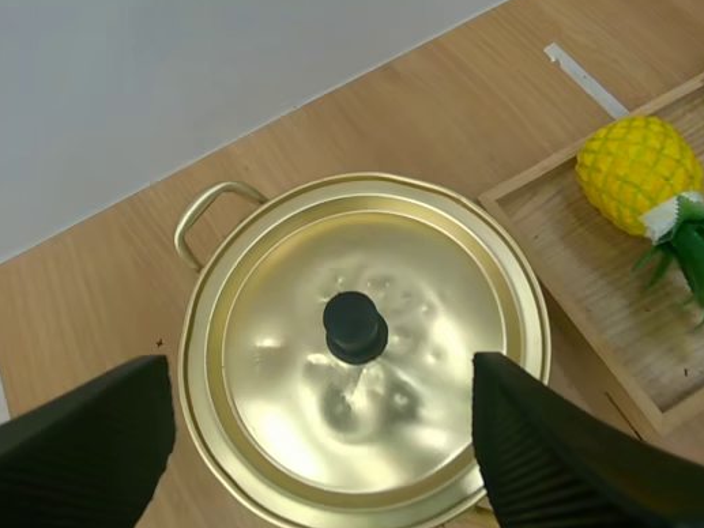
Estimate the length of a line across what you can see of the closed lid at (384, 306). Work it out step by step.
Actual size: about 16.9 cm
Edge pixels: (267, 520), (449, 190)
Size in the image = sqrt((449 - 267)^2 + (520 - 190)^2) = 377 px
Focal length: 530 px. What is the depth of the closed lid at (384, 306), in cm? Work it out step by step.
Depth = focal length * actual size / size in the image = 530 * 16.9 / 377 = 23.8 cm
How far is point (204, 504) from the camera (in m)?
0.29
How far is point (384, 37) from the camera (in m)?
0.39
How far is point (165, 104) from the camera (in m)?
0.34
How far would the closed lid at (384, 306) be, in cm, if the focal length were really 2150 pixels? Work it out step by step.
Depth = focal length * actual size / size in the image = 2150 * 16.9 / 377 = 96.4 cm
